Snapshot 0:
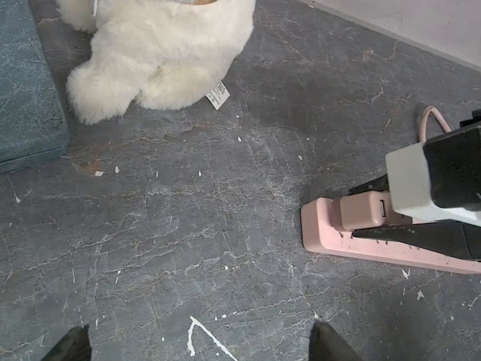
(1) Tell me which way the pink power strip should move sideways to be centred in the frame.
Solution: left
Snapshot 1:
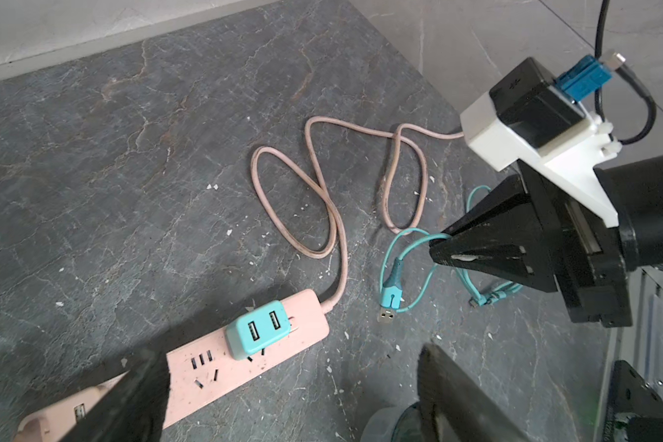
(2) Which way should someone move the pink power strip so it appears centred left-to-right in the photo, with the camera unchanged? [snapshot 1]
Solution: right
